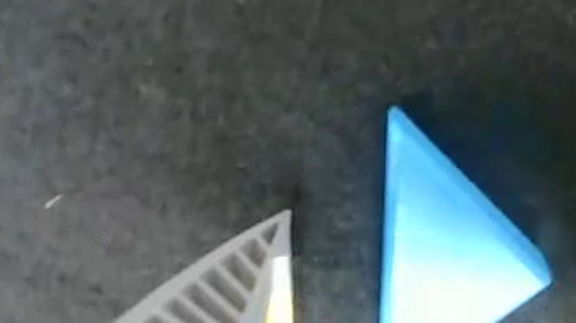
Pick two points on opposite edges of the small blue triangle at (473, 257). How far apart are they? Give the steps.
True span ≈ 2.3 cm
Endpoints: (383, 254), (544, 260)
Apparent span = sqrt((544 - 383)^2 + (260 - 254)^2) = 161 px
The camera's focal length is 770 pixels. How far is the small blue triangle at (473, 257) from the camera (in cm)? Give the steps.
Depth = focal length * true span / apparent span = 770 * 2.3 / 161 = 11.0 cm
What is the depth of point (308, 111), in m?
0.11
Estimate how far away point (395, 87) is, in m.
0.11
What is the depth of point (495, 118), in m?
0.11
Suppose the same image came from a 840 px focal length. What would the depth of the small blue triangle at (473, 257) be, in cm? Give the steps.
Depth = focal length * true span / apparent span = 840 * 2.3 / 161 = 12.0 cm
